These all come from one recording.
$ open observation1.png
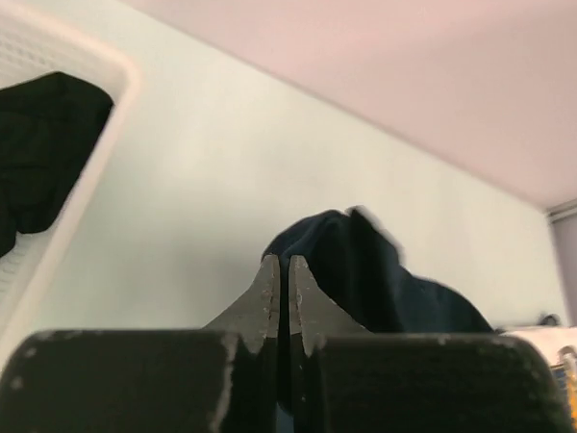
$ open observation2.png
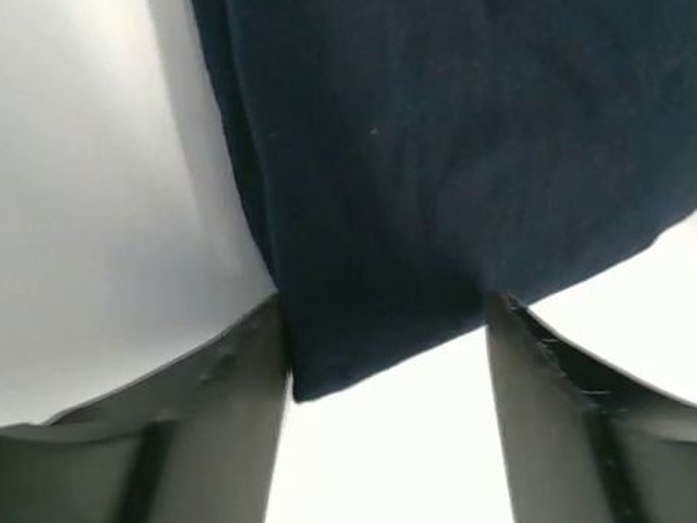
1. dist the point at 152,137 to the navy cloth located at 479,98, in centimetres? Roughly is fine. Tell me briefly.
~8 cm
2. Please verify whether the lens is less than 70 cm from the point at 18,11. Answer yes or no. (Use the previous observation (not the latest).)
Yes.
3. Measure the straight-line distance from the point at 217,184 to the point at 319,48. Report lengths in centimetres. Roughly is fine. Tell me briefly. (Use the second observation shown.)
About 4 cm.
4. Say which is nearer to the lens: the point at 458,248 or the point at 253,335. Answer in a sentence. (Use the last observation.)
The closer one is the point at 253,335.
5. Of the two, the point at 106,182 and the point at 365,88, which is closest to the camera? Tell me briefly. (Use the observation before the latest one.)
Closer: the point at 106,182
